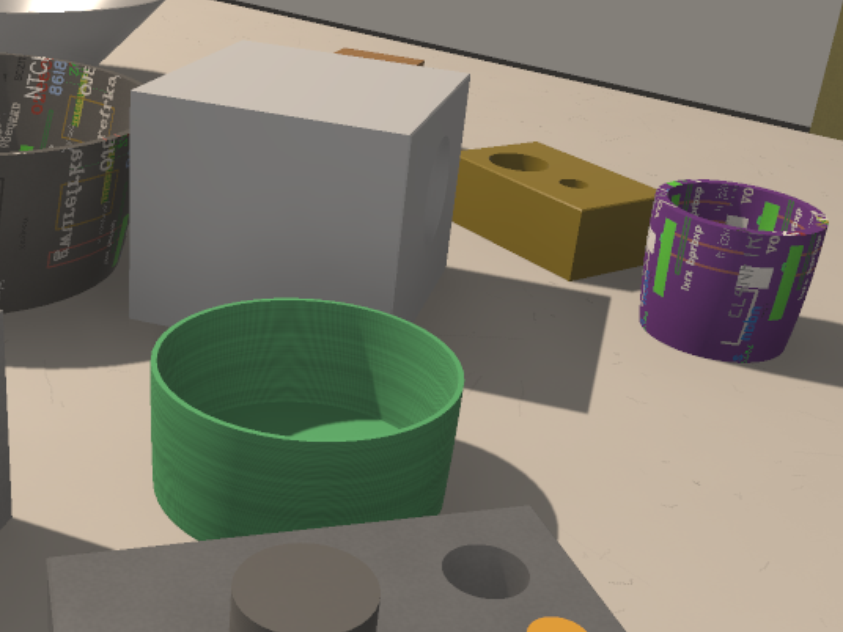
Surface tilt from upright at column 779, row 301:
4°
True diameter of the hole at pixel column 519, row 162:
0.9 in
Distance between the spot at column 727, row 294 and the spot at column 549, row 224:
3.0 in
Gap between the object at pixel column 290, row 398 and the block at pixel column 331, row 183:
1.0 in
